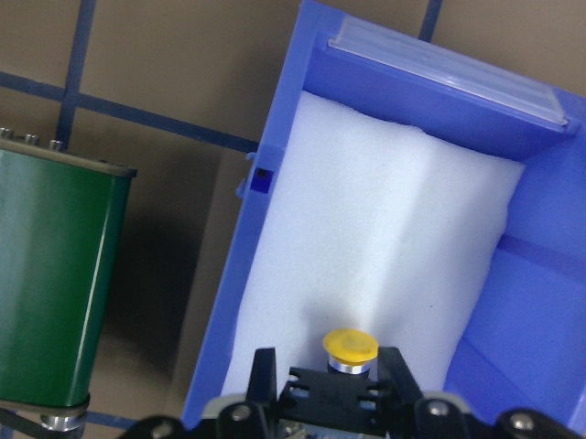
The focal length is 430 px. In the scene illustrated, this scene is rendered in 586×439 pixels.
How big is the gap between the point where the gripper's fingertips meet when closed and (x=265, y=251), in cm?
14.7

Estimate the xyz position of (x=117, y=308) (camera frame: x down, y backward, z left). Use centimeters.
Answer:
(6.9, -32.7, 13.6)

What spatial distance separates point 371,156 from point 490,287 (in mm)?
130

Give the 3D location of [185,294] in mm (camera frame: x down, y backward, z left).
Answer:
(58, -330, 85)

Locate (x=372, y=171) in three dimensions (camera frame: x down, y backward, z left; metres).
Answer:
(-0.034, -0.296, -0.054)

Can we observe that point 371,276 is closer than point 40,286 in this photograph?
No

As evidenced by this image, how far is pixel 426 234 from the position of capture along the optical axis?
30.8 centimetres

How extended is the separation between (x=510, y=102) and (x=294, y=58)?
0.458 ft

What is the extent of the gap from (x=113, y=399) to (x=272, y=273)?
17.0 centimetres

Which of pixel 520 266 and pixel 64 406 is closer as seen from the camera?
pixel 64 406

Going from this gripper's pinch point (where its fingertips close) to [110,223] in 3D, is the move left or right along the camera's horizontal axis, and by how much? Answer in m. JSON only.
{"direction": "left", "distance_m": 0.121}

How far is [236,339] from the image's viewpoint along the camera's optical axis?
30.7 cm

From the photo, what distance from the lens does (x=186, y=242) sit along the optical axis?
32.4cm

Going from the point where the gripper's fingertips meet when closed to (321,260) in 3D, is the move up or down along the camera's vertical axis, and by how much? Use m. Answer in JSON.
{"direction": "up", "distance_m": 0.029}

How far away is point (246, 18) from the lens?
304 mm

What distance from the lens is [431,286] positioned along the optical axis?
1.033 ft

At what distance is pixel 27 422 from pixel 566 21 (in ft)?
1.549

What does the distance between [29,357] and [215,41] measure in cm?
24.0

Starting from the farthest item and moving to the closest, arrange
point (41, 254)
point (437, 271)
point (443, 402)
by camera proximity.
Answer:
point (437, 271), point (41, 254), point (443, 402)

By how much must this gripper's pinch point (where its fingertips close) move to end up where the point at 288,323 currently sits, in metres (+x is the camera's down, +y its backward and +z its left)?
(0.018, -0.150, 0.016)

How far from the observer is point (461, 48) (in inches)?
12.59

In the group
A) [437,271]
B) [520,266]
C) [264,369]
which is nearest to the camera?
[264,369]

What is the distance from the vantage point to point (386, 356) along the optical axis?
0.478 feet

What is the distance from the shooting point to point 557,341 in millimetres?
242

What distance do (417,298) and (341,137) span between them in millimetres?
131

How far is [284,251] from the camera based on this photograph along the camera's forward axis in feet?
0.986

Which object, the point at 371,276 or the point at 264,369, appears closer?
the point at 264,369
